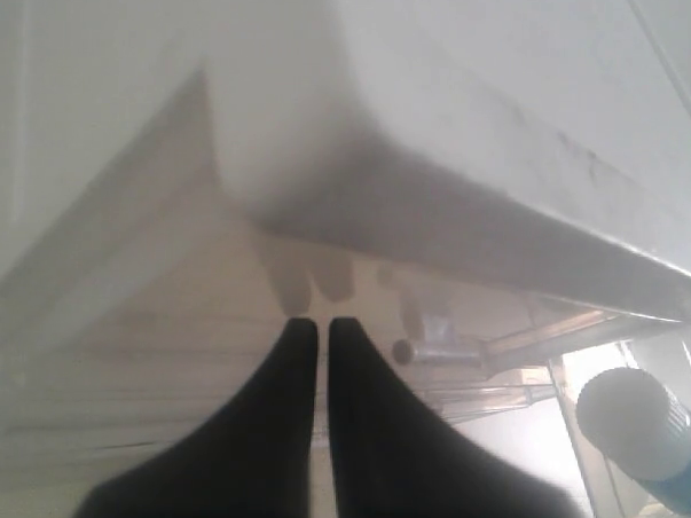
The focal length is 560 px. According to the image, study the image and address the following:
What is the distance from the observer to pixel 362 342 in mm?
103

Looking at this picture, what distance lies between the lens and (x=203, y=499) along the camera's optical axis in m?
0.054

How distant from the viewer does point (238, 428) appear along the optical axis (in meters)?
0.074

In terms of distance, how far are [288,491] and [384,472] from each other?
0.040 feet

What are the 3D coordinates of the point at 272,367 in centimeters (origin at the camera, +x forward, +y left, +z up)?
(9.4, 1.2, -1.8)

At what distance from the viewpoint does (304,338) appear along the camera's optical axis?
105mm

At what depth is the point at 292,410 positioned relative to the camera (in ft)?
0.268

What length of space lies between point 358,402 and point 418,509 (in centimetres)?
3.0

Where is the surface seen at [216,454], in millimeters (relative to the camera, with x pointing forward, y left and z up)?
(66, 15, -22)

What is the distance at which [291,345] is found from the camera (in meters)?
0.102

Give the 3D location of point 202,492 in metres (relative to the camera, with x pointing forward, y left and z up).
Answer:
(0.055, 0.014, -0.022)

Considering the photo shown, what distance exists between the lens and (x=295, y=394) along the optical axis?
86 millimetres

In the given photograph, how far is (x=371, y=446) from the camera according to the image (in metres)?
0.071

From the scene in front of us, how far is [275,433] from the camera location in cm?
7.3
